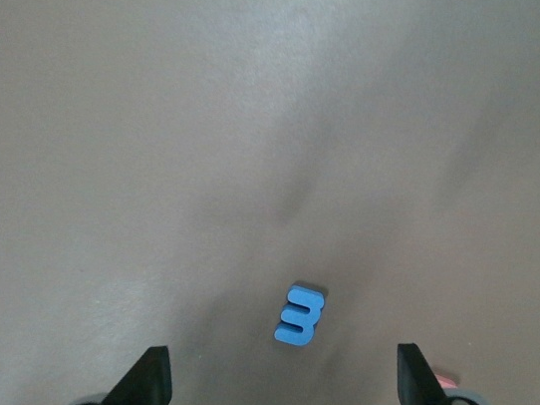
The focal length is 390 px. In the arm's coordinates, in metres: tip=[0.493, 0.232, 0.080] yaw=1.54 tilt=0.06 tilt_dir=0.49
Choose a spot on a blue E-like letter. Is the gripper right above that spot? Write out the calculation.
Blue E-like letter: pixel (300, 315)
Where the gripper would land: (288, 280)
Offset right in the image ≈ 0.008 m
Offset up in the image ≈ -0.020 m
Image right, in the arm's axes = (cos(yaw), sin(yaw)) = (cos(1.54), sin(1.54)) = (0.031, 1.000)
Image up, in the arm's axes = (-sin(yaw), cos(yaw)) = (-1.000, 0.031)
Move = offset right · image right + offset up · image up = 0.008 · (0.031, 1.000) + (-0.020) · (-1.000, 0.031) = (0.020, 0.007) m
Target = tip + move = (0.493, 0.232) + (0.020, 0.007) = (0.513, 0.239) m
Length of the move = √(0.020² + 0.007²) = 0.021 m
Lined up (within 0.02 m)? 0.021 ≥ 0.02, so no
